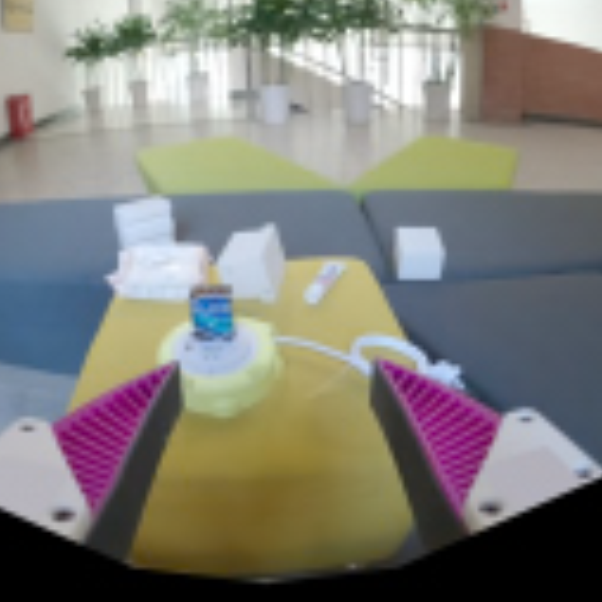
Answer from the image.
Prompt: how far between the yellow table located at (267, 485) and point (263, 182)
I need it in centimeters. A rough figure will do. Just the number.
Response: 101

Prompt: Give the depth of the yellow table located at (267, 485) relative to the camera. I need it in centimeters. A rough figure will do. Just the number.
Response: 36

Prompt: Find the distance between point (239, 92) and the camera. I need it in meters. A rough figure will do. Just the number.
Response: 5.21

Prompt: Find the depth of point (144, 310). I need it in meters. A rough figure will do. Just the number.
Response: 0.58

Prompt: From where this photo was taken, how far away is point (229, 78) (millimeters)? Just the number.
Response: 5163

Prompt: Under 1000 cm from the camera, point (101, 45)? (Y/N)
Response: Y.

